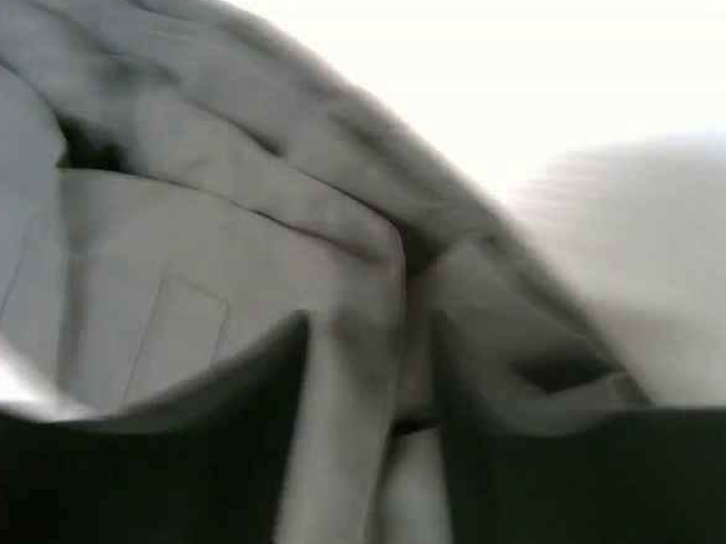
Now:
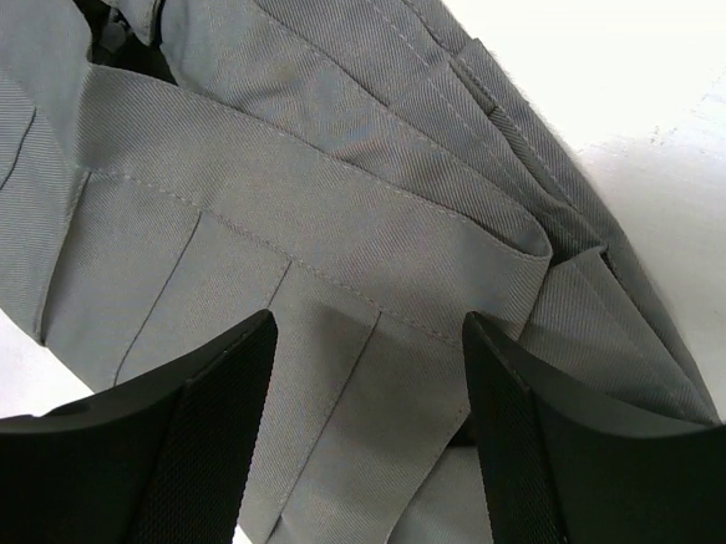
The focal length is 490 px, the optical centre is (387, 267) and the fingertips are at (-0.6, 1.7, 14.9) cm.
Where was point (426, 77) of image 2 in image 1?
[312, 125]
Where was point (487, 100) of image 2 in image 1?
[368, 130]
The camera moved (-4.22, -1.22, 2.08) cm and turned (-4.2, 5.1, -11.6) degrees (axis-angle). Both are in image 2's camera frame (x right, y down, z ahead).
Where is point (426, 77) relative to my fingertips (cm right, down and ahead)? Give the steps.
Match in image 1: (312, 125)
Lens distortion: small
Without the rotation = (312, 125) rotated by (4.2, -5.1, 11.6) degrees = (300, 65)
Disparity in x = 300 - 426 = -126 px
Pixels from centre = 300 - 387 = -87 px
Depth = (focal length * move right - pixels from centre * move ahead) / disparity = (490 * (-4.22) - (-87) * 2.08) / (-126) = (-2067.8 - (-180.96)) / (-126) = -1886.84 / (-126) = 15.0 cm
Right of the camera = (x - centre x) * depth / focal length = (426 - 387) * 15.0 / 490 = 1.2 cm
Down from the camera = (y - centre y) * depth / focal length = (77 - 267) * 15.0 / 490 = -5.8 cm
From the fingertips = (right, down, depth) - fingertips = (1.2, -5.8, 15.0) - (-0.6, 1.7, 14.9) = (1.8, -7.5, 0.1) cm
Is that point where the fingertips would close? no
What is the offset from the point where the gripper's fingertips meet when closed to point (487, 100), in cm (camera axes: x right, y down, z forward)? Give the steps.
Match in image 1: (368, 130)
Lens distortion: small
Without the rotation = (368, 130) rotated by (4.2, -5.1, 11.6) degrees = (356, 84)
Disparity in x = 356 - 487 = -131 px
Pixels from centre = 356 - 387 = -31 px
Depth = (focal length * move right - pixels from centre * move ahead) / disparity = (490 * (-4.22) - (-31) * 2.08) / (-131) = (-2067.8 - (-64.48)) / (-131) = -2003.32 / (-131) = 15.3 cm
Right of the camera = (x - centre x) * depth / focal length = (487 - 387) * 15.3 / 490 = 3.1 cm
Down from the camera = (y - centre y) * depth / focal length = (100 - 267) * 15.3 / 490 = -5.2 cm
From the fingertips = (right, down, depth) - fingertips = (3.1, -5.2, 15.3) - (-0.6, 1.7, 14.9) = (3.7, -6.9, 0.4) cm
Is that point where the fingertips would close? no
